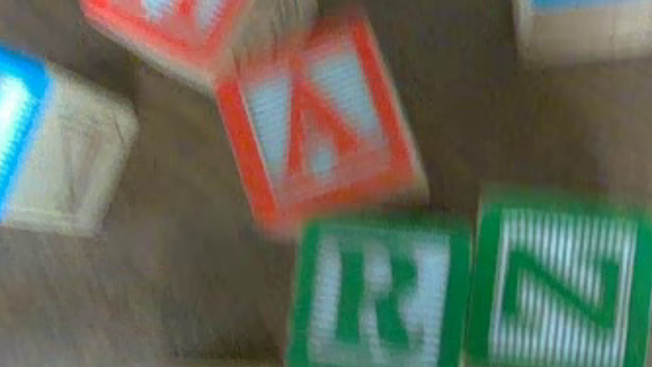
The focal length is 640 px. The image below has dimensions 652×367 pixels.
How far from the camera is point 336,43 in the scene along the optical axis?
0.379 ft

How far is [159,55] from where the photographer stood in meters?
0.13

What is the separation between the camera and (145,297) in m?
0.15

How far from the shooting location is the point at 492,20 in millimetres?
140

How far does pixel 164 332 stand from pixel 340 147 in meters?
0.07

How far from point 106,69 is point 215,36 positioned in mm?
51

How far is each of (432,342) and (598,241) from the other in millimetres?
33

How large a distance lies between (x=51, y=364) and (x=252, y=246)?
2.19 inches

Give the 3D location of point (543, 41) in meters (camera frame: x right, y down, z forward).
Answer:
(0.044, -0.029, 0.126)

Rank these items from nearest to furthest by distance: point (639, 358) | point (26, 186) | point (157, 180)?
point (639, 358) < point (26, 186) < point (157, 180)

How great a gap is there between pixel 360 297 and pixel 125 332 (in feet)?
0.23

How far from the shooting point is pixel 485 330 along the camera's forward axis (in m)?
0.10

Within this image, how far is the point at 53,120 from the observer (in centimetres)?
13.2

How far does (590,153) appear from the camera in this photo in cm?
13.0

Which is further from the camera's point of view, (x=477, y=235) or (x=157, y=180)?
(x=157, y=180)

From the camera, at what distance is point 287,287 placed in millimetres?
143

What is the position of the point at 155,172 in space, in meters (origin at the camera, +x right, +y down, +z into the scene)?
(-0.039, -0.002, 0.154)

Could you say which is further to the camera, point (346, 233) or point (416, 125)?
point (416, 125)

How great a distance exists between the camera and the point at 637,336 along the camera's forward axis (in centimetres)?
9.6

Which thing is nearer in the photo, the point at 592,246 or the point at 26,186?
the point at 592,246

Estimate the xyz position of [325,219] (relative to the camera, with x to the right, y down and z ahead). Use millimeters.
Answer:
(0, 6, 112)

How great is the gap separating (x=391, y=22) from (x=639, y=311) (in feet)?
0.27

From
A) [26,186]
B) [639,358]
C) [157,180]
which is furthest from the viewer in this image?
[157,180]
